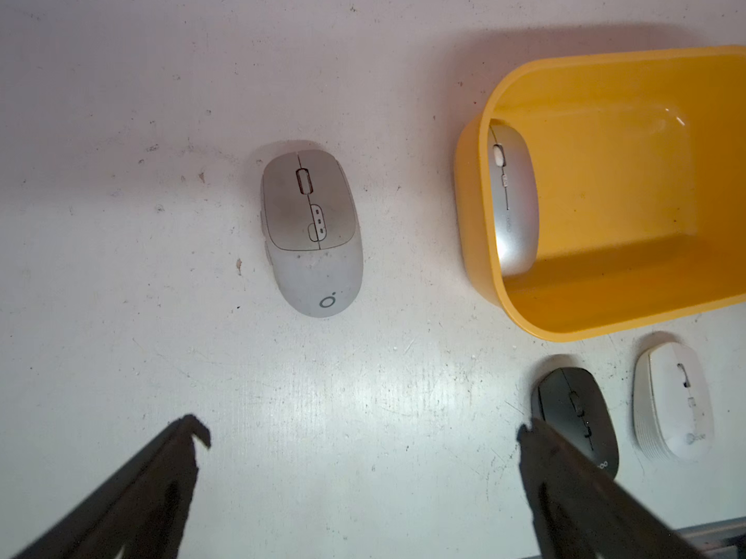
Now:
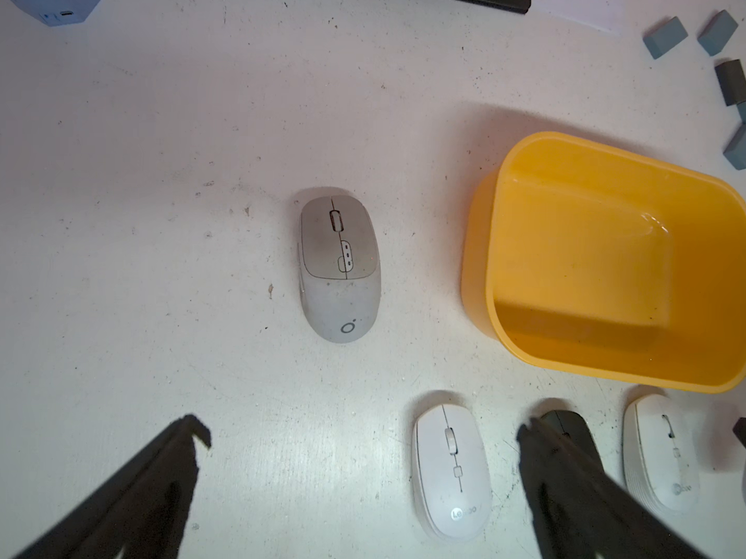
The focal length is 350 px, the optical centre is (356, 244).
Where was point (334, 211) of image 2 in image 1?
[302, 169]
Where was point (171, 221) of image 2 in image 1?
[114, 196]
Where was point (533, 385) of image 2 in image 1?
[537, 343]
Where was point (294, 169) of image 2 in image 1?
[253, 122]
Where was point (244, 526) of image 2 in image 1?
[236, 509]
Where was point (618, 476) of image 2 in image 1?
[627, 429]
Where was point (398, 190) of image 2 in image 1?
[378, 138]
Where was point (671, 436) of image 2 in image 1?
[686, 385]
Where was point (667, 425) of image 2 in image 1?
[682, 374]
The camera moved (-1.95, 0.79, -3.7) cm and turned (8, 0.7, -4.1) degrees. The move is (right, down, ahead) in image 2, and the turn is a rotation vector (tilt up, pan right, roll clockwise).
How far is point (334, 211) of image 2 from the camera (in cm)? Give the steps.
In image 1: (302, 169)
Lens distortion: small
Without the rotation = (302, 169) rotated by (-8, -0.7, 4.1) degrees = (302, 215)
Parallax in x = 302 - 334 = -32 px
Pixels from centre = 302 - 356 = -54 px
Depth = (focal length * move right - pixels from centre * move ahead) / parallax = (350 * (-1.95) - (-54) * (-3.7)) / (-32) = (-682.5 - 199.8) / (-32) = -882.3 / (-32) = 27.6 cm
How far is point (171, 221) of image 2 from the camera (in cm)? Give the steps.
In image 1: (114, 196)
Lens distortion: small
Without the rotation = (114, 196) rotated by (-8, -0.7, 4.1) degrees = (113, 228)
Parallax in x = 113 - 171 = -58 px
Pixels from centre = 113 - 356 = -243 px
Depth = (focal length * move right - pixels from centre * move ahead) / parallax = (350 * (-1.95) - (-243) * (-3.7)) / (-58) = (-682.5 - 899.1) / (-58) = -1581.6 / (-58) = 27.3 cm
